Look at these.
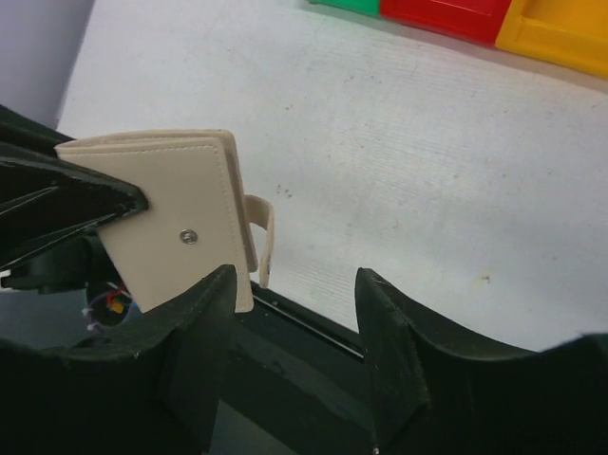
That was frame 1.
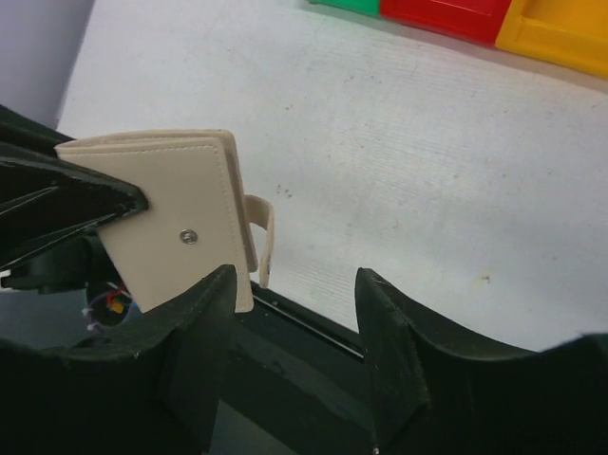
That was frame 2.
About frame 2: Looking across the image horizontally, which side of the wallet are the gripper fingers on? Right.
